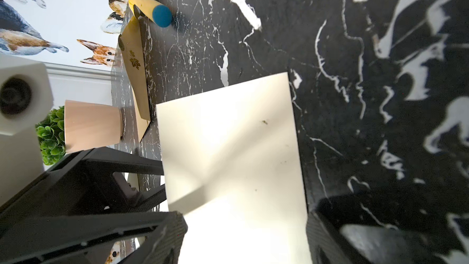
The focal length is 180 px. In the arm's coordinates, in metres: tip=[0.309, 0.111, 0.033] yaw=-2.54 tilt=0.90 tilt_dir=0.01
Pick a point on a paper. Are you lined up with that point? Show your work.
Paper: pixel (233, 176)
Where the gripper would land, going straight down: (270, 206)
Error right in the picture ≈ -0.025 m
Error up in the picture ≈ 0.013 m
Picture right, in the arm's axes = (cos(yaw), sin(yaw)) = (cos(-2.54), sin(-2.54)) = (-0.824, -0.566)
Picture up, in the arm's axes = (-sin(yaw), cos(yaw)) = (0.566, -0.824)
Move = error right × picture right + error up × picture up = -0.025 × (-0.824, -0.566) + 0.013 × (0.566, -0.824) = (0.028, 0.003) m
New position = tip + move = (0.309, 0.111) + (0.028, 0.003) = (0.337, 0.114) m
Length of the move = √(0.028² + 0.003²) = 0.028 m
Lined up (within 0.02 m)? 0.028 ≥ 0.02, so no
